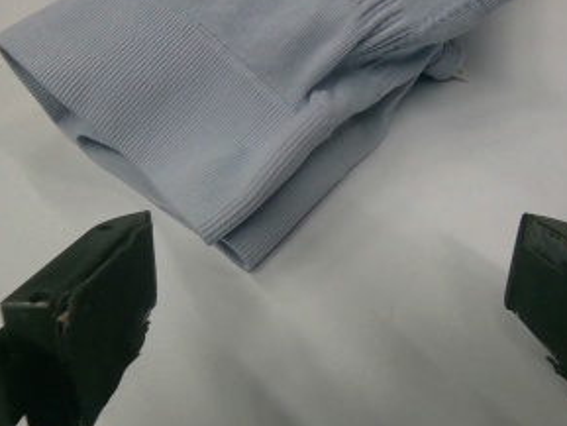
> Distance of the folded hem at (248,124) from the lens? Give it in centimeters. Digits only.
14.9
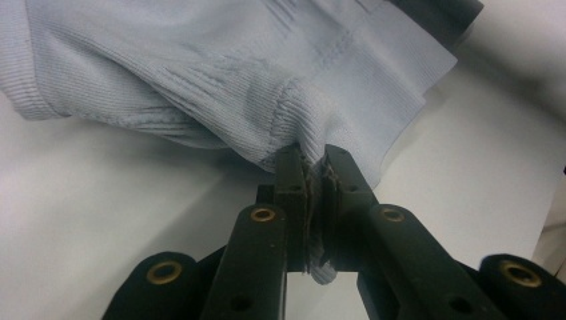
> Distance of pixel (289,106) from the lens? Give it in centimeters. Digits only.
9.8
